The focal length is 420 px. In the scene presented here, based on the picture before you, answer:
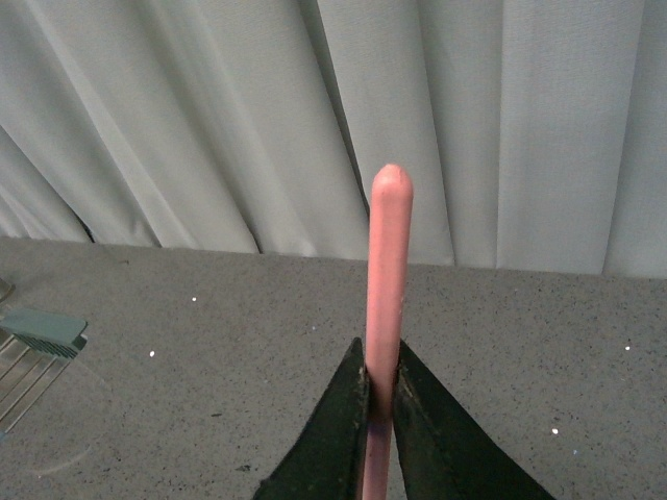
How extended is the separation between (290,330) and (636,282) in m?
0.347

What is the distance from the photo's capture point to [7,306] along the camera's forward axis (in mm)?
693

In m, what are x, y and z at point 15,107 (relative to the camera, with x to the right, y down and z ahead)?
(-0.411, -0.190, 0.529)

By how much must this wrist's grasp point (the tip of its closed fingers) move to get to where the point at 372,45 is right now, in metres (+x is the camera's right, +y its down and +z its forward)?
(0.021, -0.179, 0.207)

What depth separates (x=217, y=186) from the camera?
1.762ft

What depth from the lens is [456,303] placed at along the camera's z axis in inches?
16.78

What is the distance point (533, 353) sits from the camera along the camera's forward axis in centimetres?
36.3

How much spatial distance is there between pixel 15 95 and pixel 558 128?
61.4 cm

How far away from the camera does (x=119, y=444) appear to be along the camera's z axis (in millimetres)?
420

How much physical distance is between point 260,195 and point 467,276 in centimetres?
26.9

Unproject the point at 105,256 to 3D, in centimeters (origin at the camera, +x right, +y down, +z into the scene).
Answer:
(-39.7, 0.3, 71.7)

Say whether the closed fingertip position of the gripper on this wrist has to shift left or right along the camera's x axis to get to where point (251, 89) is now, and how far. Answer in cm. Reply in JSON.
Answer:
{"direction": "left", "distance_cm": 8.6}

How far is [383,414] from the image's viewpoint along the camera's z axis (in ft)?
0.298

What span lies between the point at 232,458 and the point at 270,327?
0.486 feet

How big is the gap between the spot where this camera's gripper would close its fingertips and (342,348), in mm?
337

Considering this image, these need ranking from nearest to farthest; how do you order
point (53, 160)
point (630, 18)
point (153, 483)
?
point (630, 18) → point (153, 483) → point (53, 160)

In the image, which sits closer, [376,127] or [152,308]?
[376,127]

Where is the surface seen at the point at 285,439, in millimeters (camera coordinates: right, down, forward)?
(-44, 166, 372)

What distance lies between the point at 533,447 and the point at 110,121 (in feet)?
1.819

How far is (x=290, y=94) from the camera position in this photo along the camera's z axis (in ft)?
1.240

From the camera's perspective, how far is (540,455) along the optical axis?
11.93 inches

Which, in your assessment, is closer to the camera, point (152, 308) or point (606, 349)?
point (606, 349)

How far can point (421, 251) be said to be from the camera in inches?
18.35

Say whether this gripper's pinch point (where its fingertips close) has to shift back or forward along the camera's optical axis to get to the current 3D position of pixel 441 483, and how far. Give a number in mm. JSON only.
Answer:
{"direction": "back", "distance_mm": 33}

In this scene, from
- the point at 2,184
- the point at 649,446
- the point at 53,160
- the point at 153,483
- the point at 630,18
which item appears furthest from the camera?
the point at 2,184

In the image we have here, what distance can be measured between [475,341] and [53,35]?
1.737 ft

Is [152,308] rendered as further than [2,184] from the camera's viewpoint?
No
